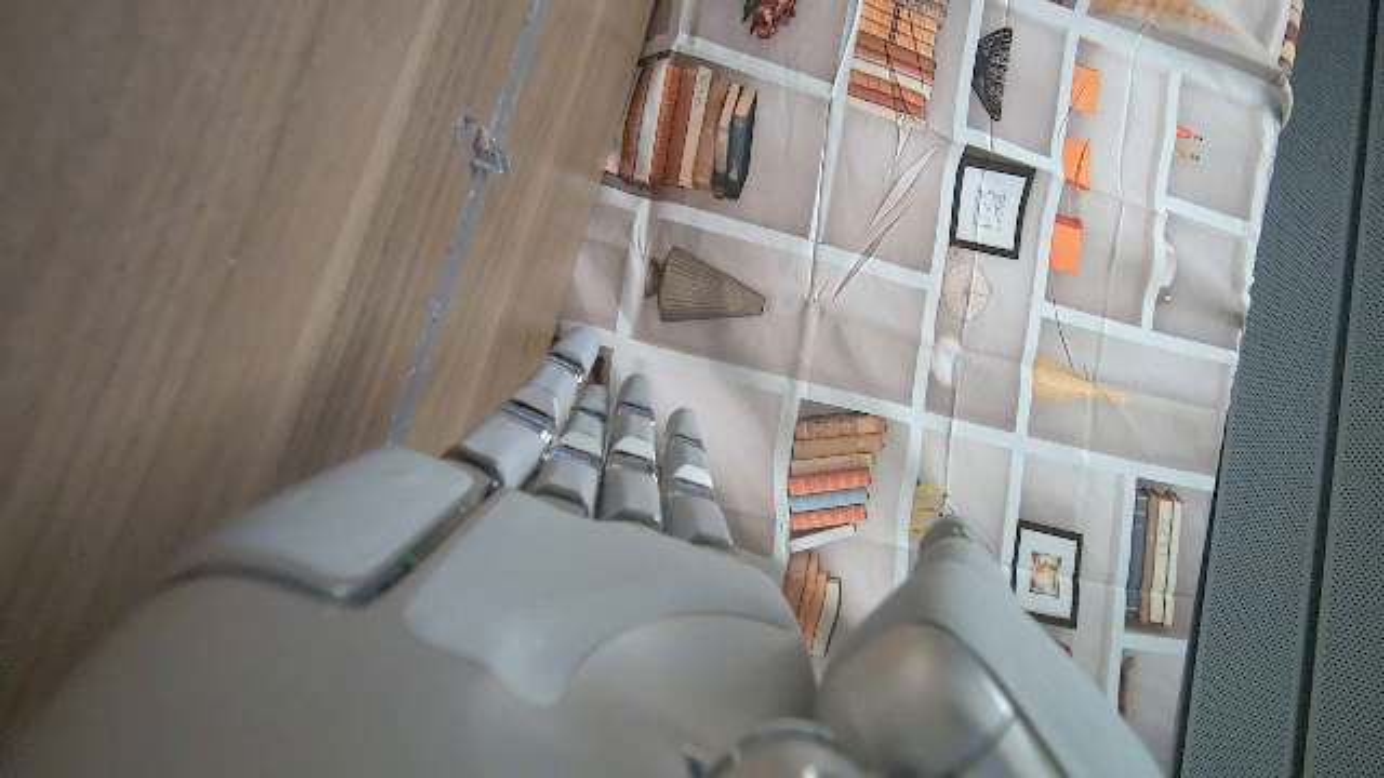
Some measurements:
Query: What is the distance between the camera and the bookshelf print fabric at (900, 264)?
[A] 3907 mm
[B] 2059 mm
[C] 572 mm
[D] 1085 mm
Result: C
